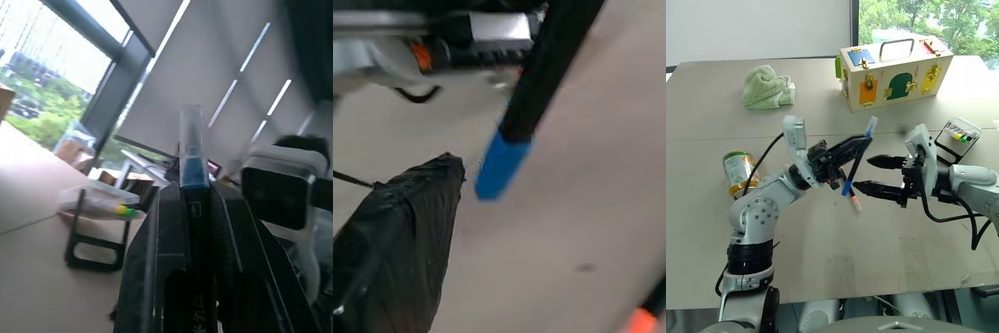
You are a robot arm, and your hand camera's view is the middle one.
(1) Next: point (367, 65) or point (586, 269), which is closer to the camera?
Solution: point (367, 65)
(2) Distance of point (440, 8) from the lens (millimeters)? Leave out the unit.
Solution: 106
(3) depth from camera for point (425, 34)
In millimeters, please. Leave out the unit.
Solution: 109
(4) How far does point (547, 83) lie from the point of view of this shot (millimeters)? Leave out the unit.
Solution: 97
